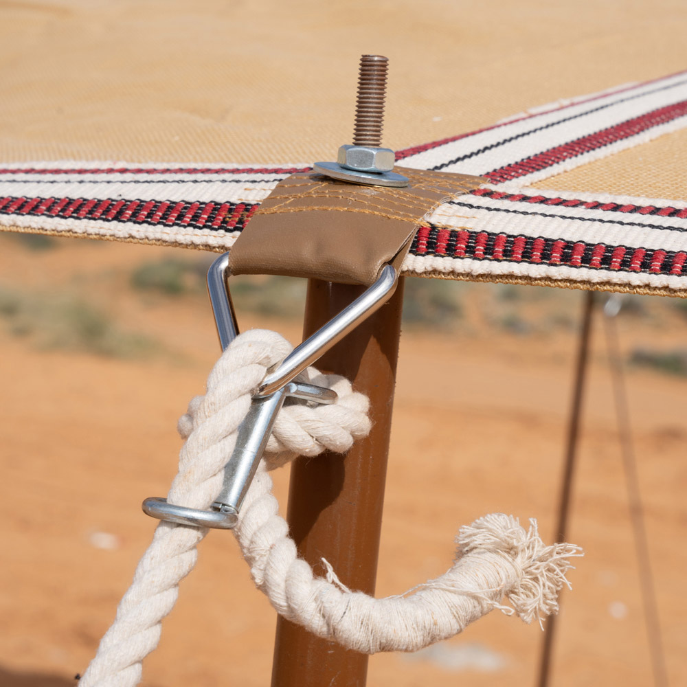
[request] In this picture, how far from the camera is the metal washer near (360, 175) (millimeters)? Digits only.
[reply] 397
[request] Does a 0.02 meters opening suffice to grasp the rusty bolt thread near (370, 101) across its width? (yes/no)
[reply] yes
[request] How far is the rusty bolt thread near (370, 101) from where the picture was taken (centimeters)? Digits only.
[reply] 40.2
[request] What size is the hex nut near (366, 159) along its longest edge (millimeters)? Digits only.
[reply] 18
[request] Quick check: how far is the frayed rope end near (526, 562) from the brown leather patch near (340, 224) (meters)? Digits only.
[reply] 0.114
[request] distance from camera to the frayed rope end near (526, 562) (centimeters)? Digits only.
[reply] 35.6
